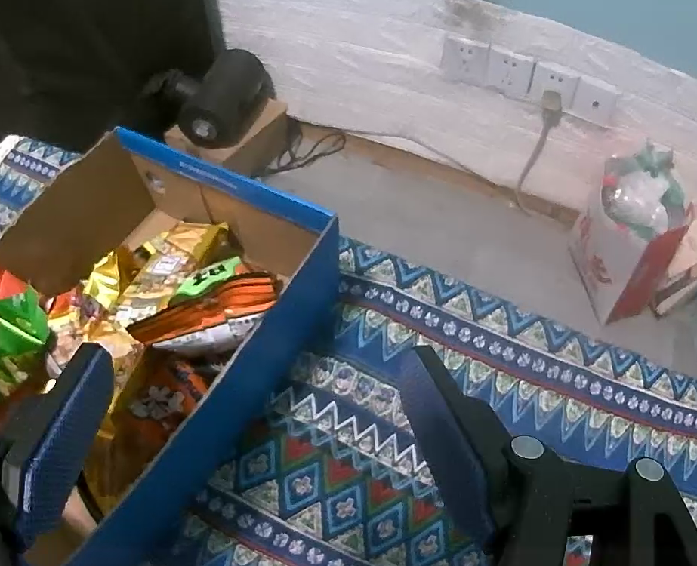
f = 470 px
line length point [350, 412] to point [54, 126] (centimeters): 68
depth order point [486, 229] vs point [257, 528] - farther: point [486, 229]
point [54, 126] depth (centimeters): 64
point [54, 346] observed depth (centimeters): 26
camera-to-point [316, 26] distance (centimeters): 83
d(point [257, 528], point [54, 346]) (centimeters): 19
